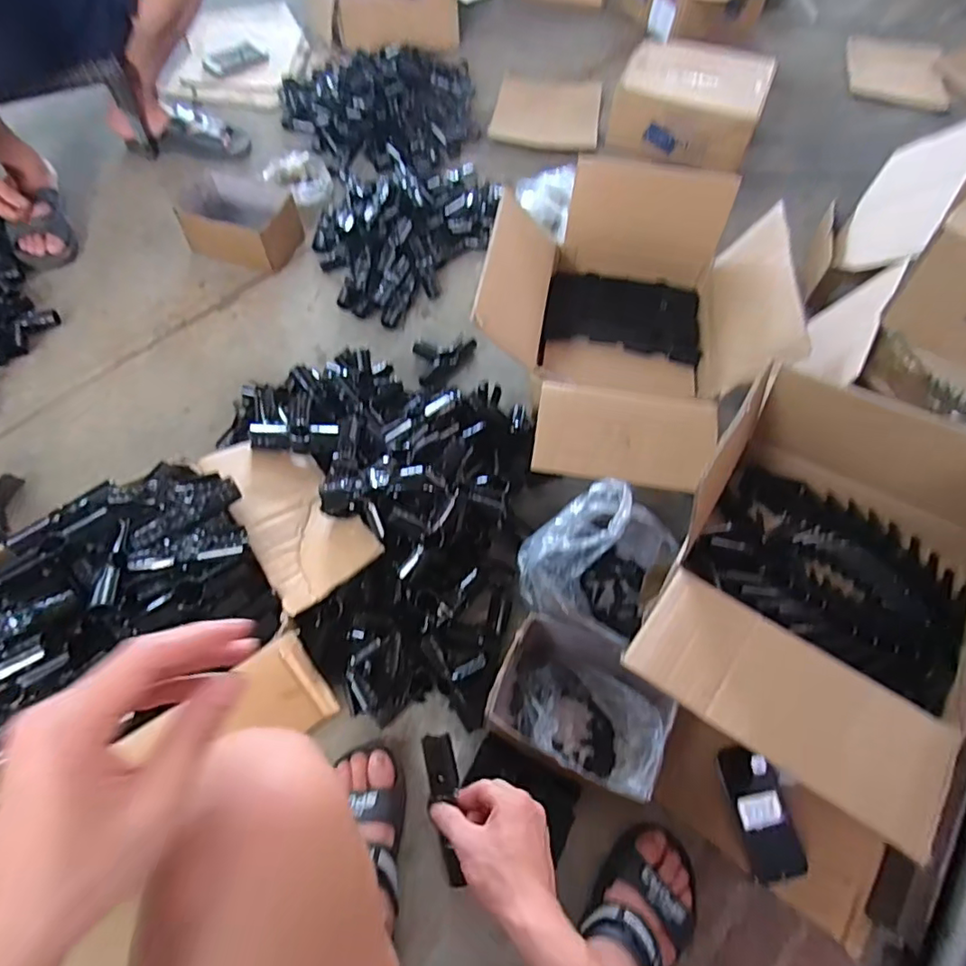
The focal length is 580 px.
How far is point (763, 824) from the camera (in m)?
0.697
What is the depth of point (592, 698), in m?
0.665
